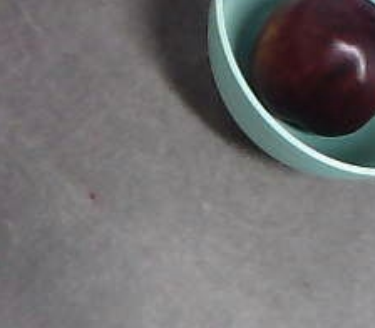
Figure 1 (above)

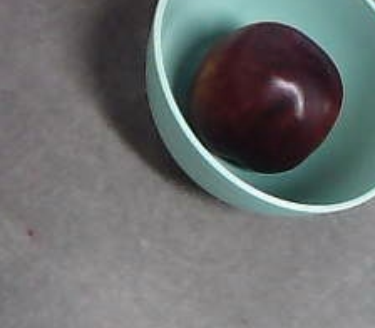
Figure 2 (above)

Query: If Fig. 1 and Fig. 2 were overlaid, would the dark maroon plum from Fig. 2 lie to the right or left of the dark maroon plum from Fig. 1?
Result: Left
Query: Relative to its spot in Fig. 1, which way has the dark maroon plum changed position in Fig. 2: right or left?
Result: Left
